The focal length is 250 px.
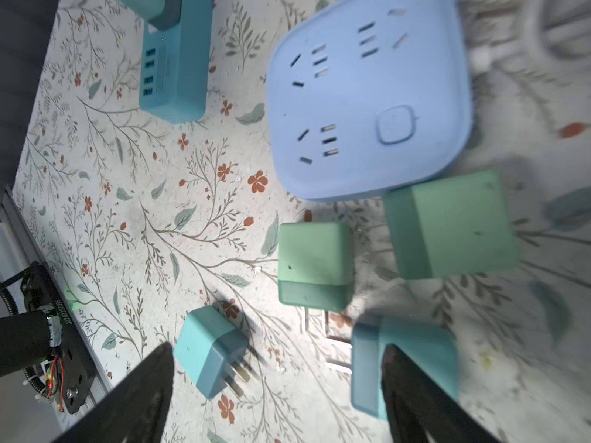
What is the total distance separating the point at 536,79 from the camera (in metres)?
0.124

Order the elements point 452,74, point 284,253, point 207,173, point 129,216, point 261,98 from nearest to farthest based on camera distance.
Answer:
point 452,74 → point 284,253 → point 261,98 → point 207,173 → point 129,216

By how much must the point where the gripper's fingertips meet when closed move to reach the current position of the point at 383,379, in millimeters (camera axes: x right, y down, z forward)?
(41, 7, 2)

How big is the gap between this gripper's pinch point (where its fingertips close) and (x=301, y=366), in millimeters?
89

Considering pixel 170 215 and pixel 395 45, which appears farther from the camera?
pixel 170 215

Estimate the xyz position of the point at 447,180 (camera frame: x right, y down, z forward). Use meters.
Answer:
(0.067, -0.017, 0.116)

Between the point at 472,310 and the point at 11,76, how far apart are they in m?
0.654

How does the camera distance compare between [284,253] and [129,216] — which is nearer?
[284,253]

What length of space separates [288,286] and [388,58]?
12.3cm

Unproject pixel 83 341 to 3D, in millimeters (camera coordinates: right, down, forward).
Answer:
(-265, 140, 294)

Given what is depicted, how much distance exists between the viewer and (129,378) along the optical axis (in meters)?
0.073

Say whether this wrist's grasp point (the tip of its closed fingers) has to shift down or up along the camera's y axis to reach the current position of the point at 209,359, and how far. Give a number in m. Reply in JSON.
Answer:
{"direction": "down", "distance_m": 0.041}

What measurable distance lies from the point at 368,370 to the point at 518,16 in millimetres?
177

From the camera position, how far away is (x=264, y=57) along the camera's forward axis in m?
0.187

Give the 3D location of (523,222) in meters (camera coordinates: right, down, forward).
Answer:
(0.106, 0.000, 0.126)

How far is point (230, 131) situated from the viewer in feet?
0.656

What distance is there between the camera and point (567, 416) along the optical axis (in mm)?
119

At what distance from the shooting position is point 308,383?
0.169 meters

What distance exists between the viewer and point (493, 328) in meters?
0.130

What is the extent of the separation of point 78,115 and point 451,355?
449mm

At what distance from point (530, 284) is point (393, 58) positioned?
11.8 cm

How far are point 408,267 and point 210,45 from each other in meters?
0.228

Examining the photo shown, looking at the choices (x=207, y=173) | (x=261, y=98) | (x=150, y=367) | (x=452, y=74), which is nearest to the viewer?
(x=150, y=367)

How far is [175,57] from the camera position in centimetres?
18.5

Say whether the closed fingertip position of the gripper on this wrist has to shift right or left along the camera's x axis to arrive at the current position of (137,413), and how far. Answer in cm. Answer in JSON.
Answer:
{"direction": "left", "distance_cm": 3.7}

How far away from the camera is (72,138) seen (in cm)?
31.5

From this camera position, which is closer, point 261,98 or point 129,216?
point 261,98
